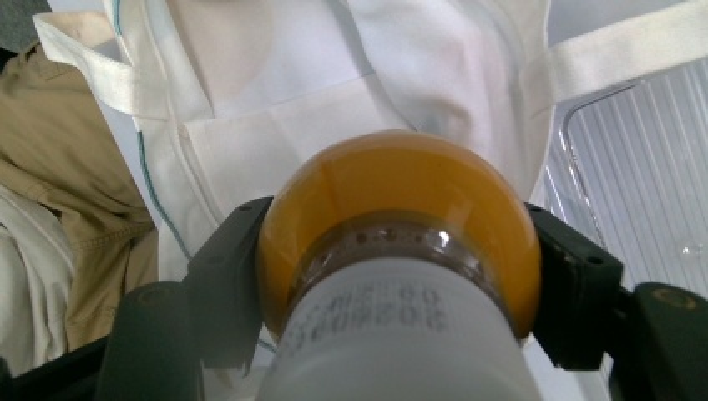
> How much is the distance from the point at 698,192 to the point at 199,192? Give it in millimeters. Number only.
314
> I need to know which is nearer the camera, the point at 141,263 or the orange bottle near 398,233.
orange bottle near 398,233
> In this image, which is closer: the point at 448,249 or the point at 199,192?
point at 448,249
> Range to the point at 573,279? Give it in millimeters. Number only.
72
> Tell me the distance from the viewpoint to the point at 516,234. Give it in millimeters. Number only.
77
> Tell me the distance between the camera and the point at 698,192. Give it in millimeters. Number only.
233
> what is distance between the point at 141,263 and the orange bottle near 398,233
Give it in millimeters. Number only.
437
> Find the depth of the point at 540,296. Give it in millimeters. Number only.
82
